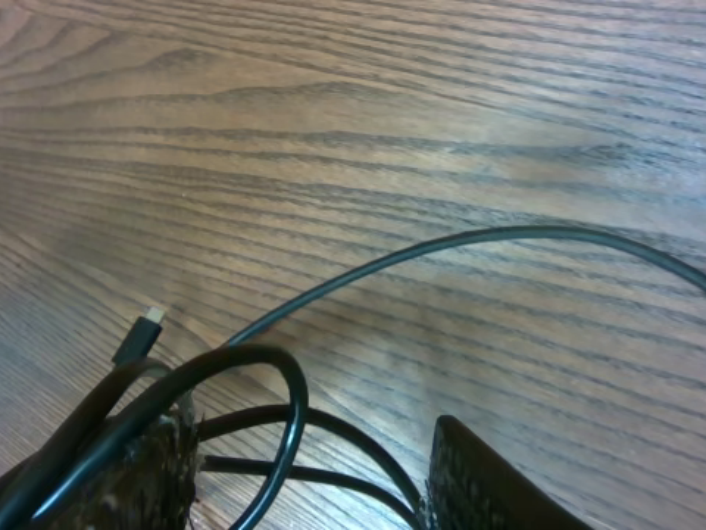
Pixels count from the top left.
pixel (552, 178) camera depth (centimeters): 16
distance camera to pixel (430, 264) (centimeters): 18
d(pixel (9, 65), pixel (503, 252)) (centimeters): 29
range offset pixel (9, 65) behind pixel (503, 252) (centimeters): 9
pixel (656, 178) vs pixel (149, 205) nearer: pixel (656, 178)
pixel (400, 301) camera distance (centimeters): 18
